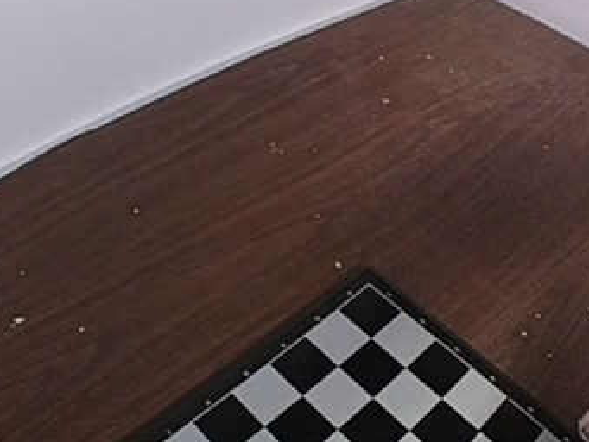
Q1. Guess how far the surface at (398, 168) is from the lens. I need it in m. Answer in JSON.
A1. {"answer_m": 0.524}

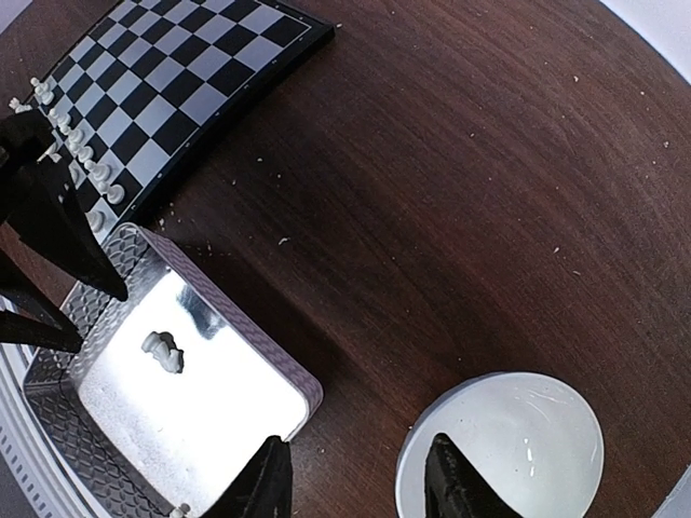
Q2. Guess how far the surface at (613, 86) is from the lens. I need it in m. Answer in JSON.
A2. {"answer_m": 0.266}

